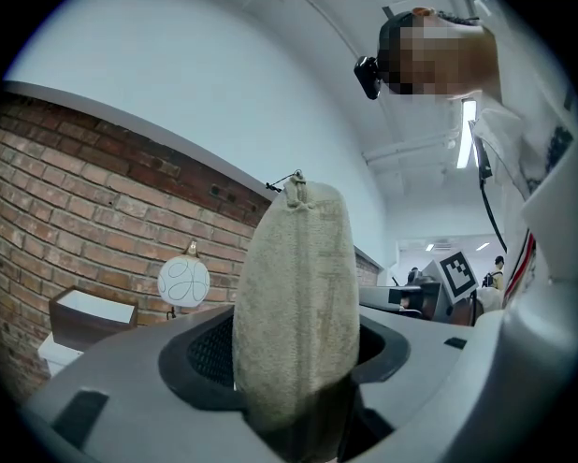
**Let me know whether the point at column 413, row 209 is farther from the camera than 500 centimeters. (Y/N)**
N

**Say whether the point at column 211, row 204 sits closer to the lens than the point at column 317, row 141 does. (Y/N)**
Y

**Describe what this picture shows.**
A wide-angle view from a gripper shows a worn beige fabric pouch held upright over a grey surface, with a brick wall on the left and a person wearing something dark on their head at the upper right.

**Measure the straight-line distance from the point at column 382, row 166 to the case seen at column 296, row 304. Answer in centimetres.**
269.7 centimeters

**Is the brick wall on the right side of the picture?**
No, the brick wall is on the left side.

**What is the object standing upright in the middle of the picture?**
It is a long beige fabric pouch or case with a drawstring at its top.

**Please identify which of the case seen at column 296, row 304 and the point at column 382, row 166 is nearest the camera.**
the case seen at column 296, row 304

